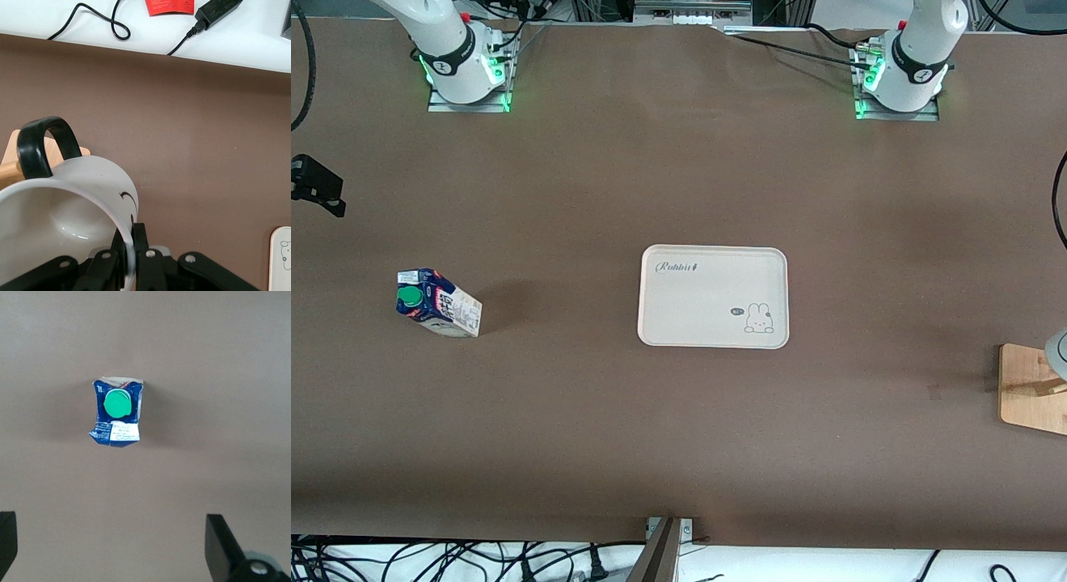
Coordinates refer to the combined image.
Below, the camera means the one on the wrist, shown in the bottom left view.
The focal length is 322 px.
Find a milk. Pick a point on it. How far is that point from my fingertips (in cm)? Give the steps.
Where the fingertips would meet: at (114, 521), depth ≈ 16.4 cm
Milk: at (114, 410), depth ≈ 38.0 cm
Forward = object depth - fingertip depth = 38.0 - 16.4 = 21.6 cm
Right of the fingertips ≈ -1.4 cm
Down from the fingertips ≈ -5.4 cm
Distance = √(forward² + right² + down²) = √(21.6² + (-1.4)² + (-5.4)²) = 22.3 cm
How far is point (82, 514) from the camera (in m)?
0.60
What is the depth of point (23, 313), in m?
0.56
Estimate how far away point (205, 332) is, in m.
0.56
